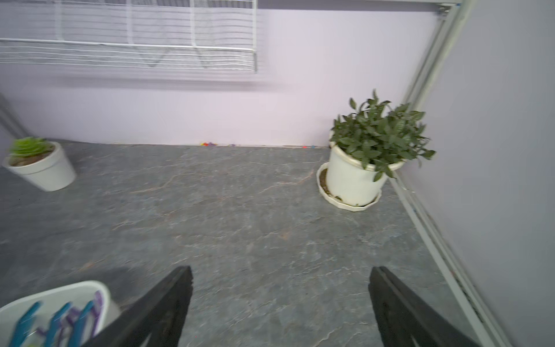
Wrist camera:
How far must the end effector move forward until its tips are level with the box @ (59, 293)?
4.7 inches ahead.
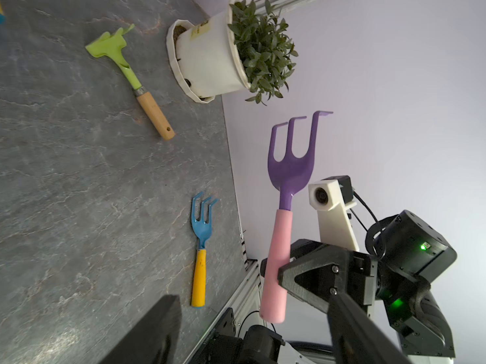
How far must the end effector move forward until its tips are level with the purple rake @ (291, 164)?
5.4 inches ahead.
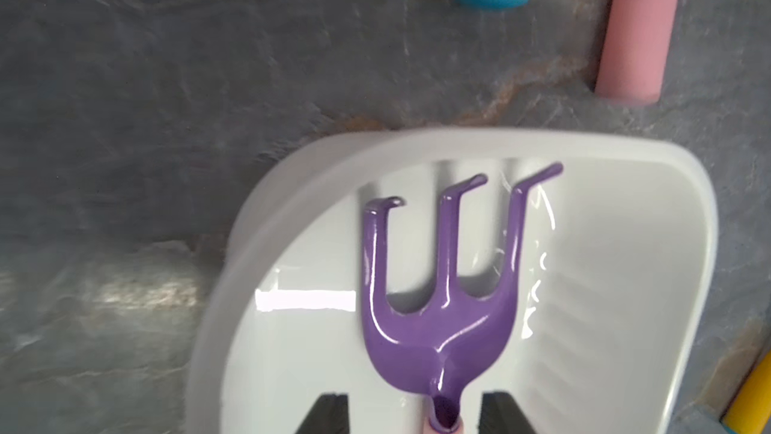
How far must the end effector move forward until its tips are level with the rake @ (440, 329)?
2.3 inches ahead.
